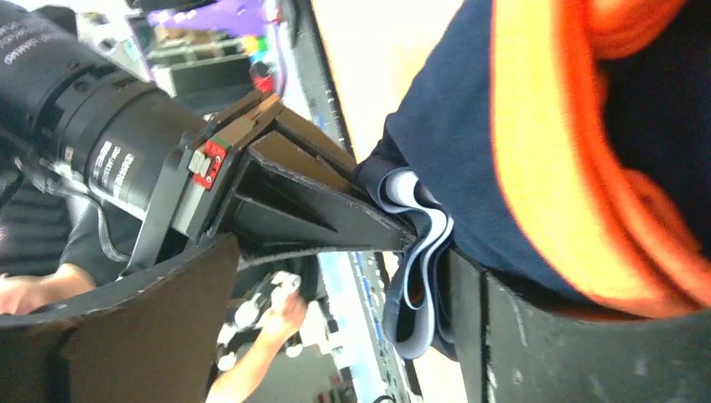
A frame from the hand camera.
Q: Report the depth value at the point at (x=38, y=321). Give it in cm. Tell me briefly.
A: Somewhere near 6.1cm.
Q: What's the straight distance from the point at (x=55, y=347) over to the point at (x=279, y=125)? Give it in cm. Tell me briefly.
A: About 11.5cm.
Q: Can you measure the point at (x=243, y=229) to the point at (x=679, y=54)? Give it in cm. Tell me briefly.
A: I get 15.1cm.
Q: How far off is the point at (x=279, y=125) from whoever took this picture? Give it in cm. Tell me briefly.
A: Looks like 15.9cm.
